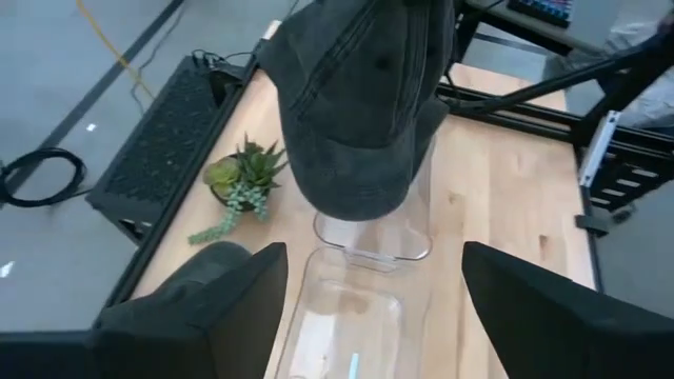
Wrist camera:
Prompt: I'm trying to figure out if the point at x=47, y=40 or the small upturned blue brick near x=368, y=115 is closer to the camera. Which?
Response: small upturned blue brick not found

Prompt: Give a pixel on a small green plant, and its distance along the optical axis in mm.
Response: x=242, y=179, 530mm

